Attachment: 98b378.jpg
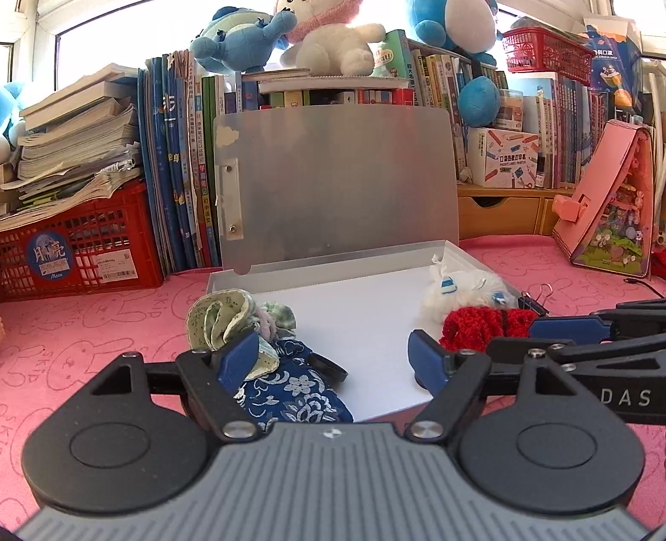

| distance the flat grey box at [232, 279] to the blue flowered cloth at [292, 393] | 19 cm |
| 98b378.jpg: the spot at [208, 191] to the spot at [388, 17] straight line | 42 cm |
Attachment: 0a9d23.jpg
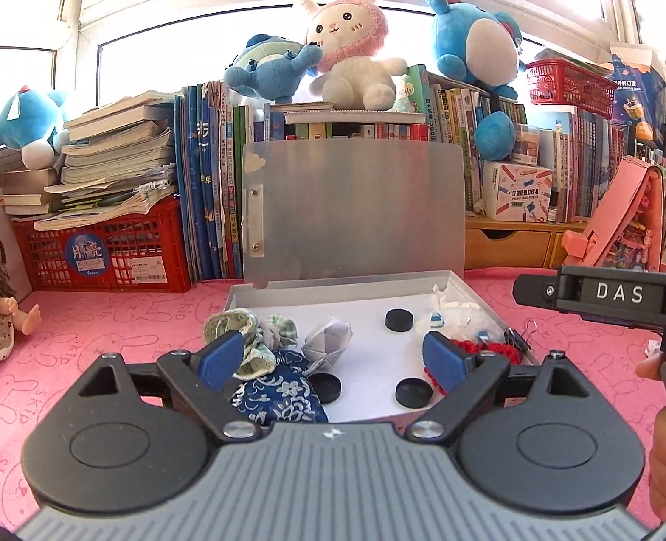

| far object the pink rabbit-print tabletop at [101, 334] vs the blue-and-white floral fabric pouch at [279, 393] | The pink rabbit-print tabletop |
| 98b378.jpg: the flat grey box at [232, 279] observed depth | 35 cm |
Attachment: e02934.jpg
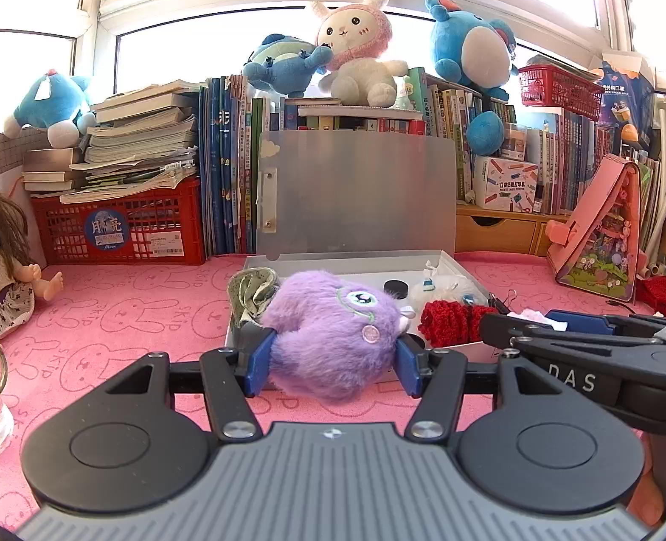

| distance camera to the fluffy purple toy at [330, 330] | 13 cm |
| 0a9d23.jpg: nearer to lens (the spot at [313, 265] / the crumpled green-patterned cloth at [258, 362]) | The crumpled green-patterned cloth at [258, 362] |
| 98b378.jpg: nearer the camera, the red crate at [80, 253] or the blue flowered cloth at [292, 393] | The blue flowered cloth |
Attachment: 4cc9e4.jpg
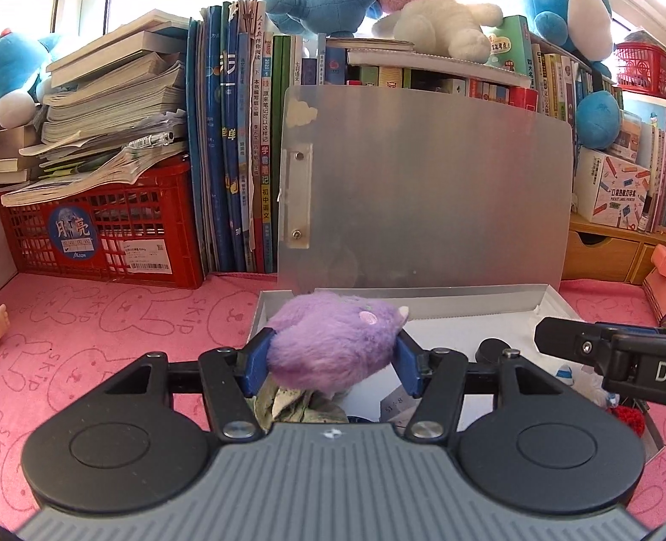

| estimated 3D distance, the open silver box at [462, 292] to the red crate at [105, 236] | 40 cm |
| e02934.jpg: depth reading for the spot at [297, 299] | 15 cm |
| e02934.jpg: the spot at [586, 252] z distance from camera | 42 cm |
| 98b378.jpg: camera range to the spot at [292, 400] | 19 cm |
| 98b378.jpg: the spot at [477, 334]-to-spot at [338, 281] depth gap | 15 cm |
